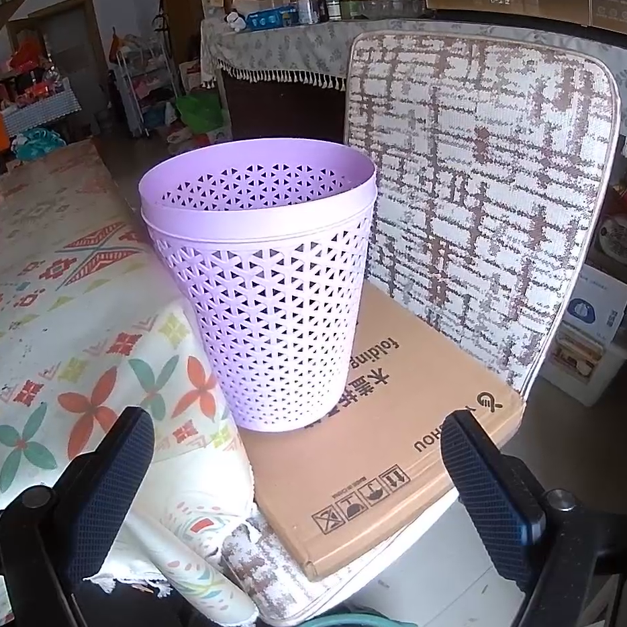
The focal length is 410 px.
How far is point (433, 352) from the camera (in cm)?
49.6
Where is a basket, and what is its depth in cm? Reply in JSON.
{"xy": [261, 228], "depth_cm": 26.7}
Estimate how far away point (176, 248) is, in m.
0.293
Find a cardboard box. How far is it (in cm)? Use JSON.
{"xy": [343, 483], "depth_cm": 37.4}
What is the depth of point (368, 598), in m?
0.615
